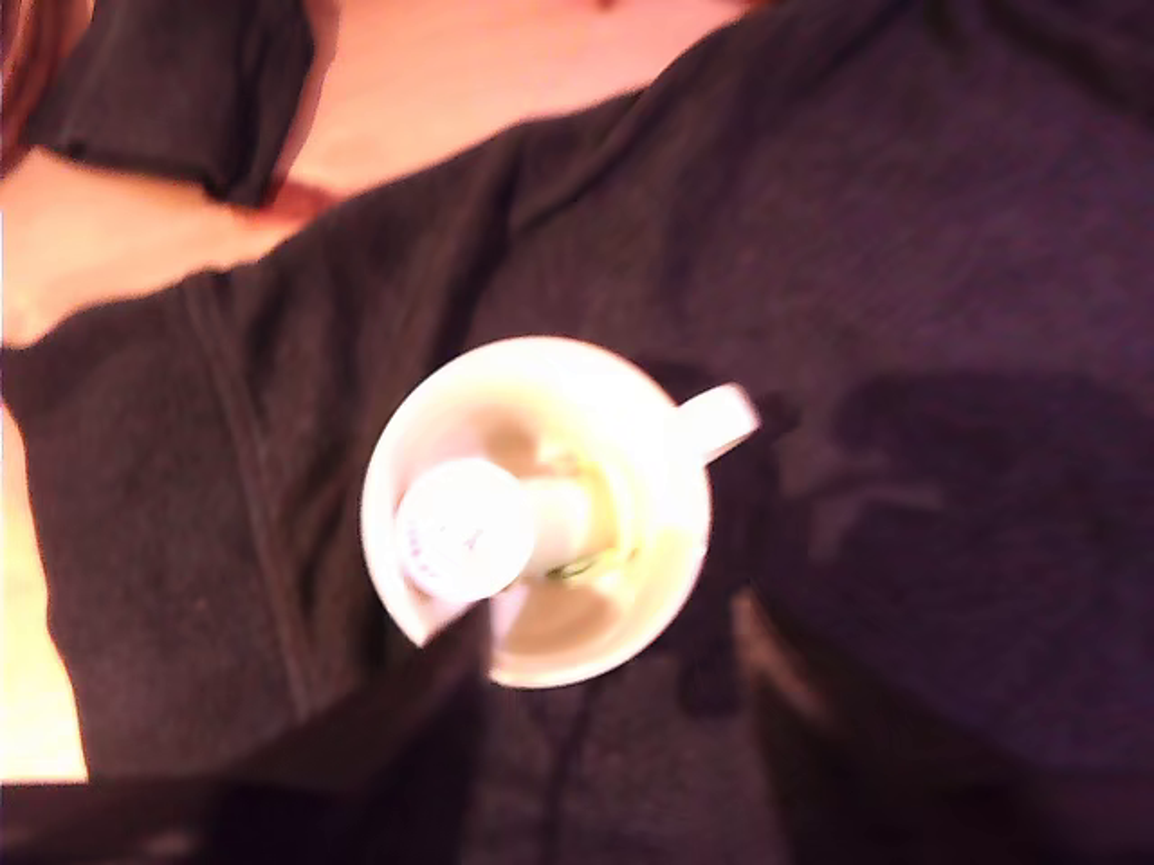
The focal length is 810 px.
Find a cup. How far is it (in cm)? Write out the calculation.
Location: (527, 406)
Edge pixels: (378, 438), (700, 567)
Span in the image = √((700 − 378)² + (567 − 438)²) = 347 px
Actual span ≈ 8.4 cm
Depth = focal length × actual span / span in the image = 810 × 8.4 / 347 = 19.6 cm
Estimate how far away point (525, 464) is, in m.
0.228
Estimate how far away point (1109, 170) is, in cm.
33.3
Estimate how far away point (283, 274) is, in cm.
26.4
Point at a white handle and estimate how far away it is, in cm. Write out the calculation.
Location: (718, 418)
Edge pixels: (701, 394), (734, 445)
Span in the image = √((734 − 701)² + (445 − 394)²) = 61 px
Actual span ≈ 1.6 cm
Depth = focal length × actual span / span in the image = 810 × 1.6 / 61 = 21.2 cm
